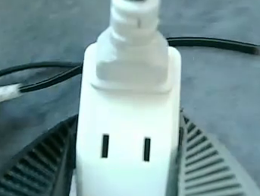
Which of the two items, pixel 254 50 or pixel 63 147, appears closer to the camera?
pixel 63 147

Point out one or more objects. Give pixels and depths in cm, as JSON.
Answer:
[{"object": "white socket", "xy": [129, 118], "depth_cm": 10.8}]

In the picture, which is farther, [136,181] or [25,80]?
[25,80]

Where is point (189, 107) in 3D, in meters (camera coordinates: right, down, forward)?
(0.031, 0.005, 0.181)

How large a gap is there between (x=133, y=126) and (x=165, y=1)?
0.094 meters

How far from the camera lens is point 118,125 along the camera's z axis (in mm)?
108

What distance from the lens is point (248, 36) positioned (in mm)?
165

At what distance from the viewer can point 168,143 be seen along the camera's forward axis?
0.355 ft

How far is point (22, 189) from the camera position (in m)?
0.090

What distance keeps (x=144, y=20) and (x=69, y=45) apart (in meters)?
0.128

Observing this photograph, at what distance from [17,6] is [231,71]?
0.461ft

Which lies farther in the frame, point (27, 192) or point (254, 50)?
point (254, 50)

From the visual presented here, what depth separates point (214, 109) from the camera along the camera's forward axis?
0.176 meters

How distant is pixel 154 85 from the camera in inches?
4.16

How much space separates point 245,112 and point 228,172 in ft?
0.261

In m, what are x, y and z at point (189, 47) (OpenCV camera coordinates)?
(0.031, -0.026, 0.177)

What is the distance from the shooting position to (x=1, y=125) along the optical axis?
23.5cm

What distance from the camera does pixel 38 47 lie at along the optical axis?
215mm
